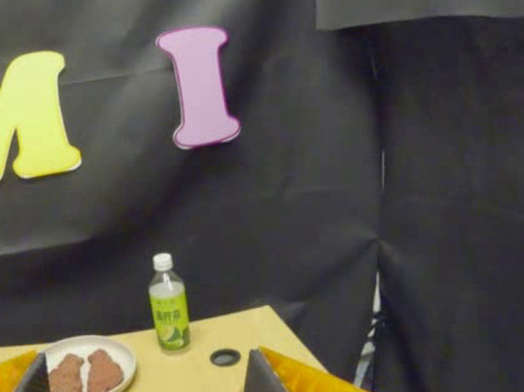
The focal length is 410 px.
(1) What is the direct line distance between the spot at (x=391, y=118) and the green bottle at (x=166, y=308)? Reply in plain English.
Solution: I get 78 cm.
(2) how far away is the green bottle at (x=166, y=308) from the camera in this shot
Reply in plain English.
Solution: That's 66 cm.
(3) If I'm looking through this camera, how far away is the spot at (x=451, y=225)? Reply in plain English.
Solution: The spot at (x=451, y=225) sits about 91 cm away.
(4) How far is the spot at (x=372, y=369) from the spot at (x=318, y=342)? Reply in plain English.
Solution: About 28 cm apart.
